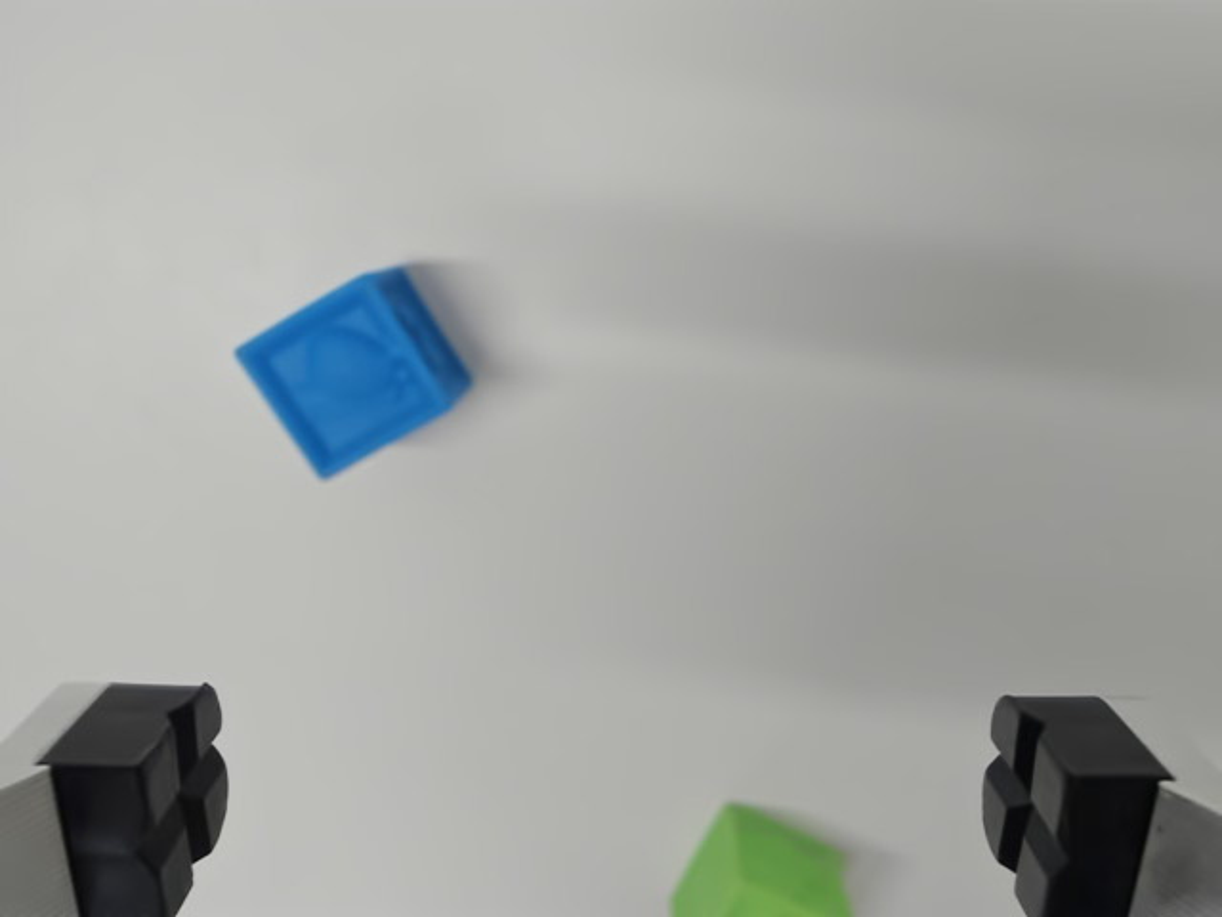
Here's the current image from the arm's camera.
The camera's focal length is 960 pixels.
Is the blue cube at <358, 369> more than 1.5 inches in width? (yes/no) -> yes
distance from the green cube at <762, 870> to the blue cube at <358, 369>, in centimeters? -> 25.1 centimeters
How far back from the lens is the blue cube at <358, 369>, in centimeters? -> 33.9 centimeters
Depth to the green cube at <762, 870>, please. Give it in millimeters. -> 390 millimeters
